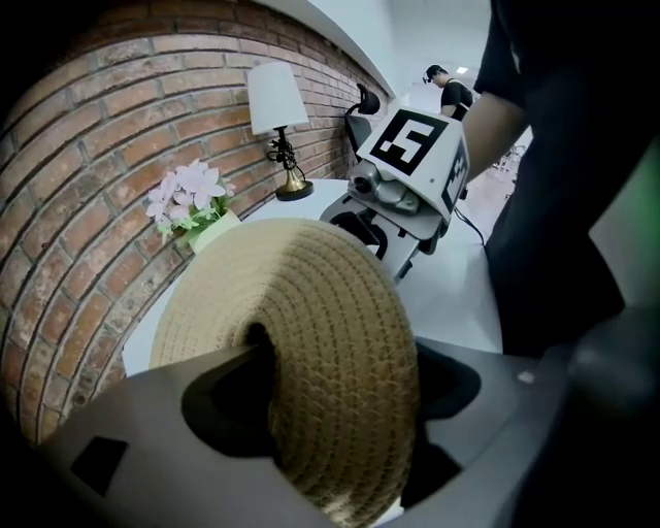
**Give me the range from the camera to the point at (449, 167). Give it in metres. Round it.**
About 0.08 metres

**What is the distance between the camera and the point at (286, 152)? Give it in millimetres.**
About 399 millimetres

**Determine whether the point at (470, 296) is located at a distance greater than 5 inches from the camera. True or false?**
True

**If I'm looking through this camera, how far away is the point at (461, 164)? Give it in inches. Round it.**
About 4 inches

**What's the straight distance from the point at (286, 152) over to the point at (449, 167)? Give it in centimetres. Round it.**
About 47 centimetres

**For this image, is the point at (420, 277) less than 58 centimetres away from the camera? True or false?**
True

